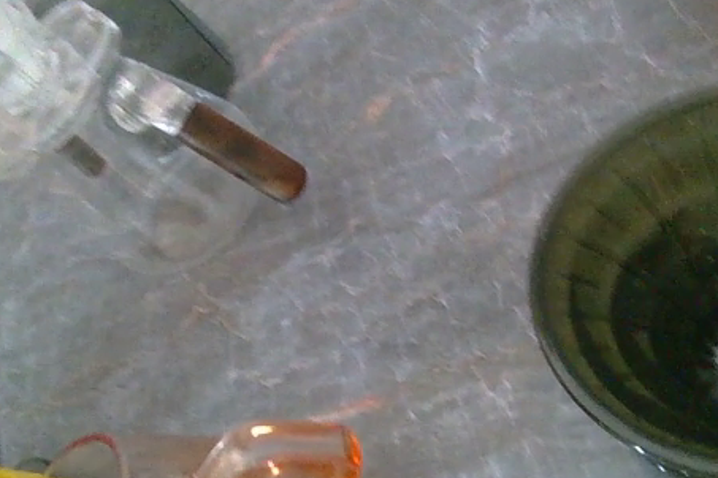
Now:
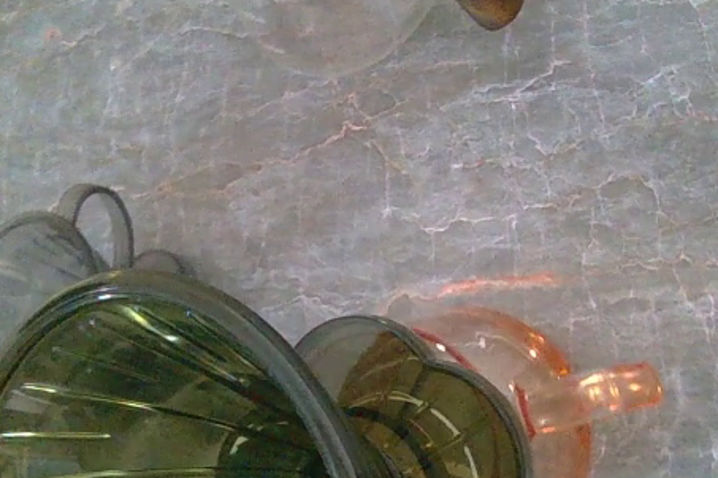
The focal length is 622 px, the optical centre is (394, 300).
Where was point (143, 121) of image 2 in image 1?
[30, 346]
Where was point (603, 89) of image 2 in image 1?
[392, 233]
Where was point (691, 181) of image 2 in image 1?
[472, 288]
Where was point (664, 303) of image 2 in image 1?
[470, 398]
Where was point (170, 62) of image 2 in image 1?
[55, 291]
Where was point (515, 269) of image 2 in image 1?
[343, 400]
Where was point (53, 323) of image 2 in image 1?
moved
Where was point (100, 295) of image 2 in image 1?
moved
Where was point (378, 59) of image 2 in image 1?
[219, 251]
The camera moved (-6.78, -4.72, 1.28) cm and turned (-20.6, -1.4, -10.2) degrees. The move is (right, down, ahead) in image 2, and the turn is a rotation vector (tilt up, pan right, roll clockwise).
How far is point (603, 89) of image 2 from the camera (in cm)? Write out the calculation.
Match in image 1: (392, 233)
Lens distortion: small
Without the rotation = (392, 233) rotated by (20.6, 1.4, 10.2) degrees = (443, -10)
Disparity in x = 443 − 603 = -160 px
Pixels from centre = 443 − 394 = 49 px
Depth = (focal length × move right − pixels from centre × move ahead) ÷ disparity = (622 × (-6.78) − 49 × 1.28) ÷ (-160) = (-4217.16 − 62.72) ÷ (-160) = -4279.88 ÷ (-160) = 26.7 cm
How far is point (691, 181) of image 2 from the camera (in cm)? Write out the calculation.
Match in image 1: (472, 288)
Lens distortion: small
Without the rotation = (472, 288) rotated by (20.6, 1.4, 10.2) degrees = (516, 70)
Disparity in x = 516 − 691 = -175 px
Pixels from centre = 516 − 394 = 122 px
Depth = (focal length × move right − pixels from centre × move ahead) ÷ disparity = (622 × (-6.78) − 122 × 1.28) ÷ (-175) = (-4217.16 − 156.16) ÷ (-175) = -4373.32 ÷ (-175) = 25.0 cm
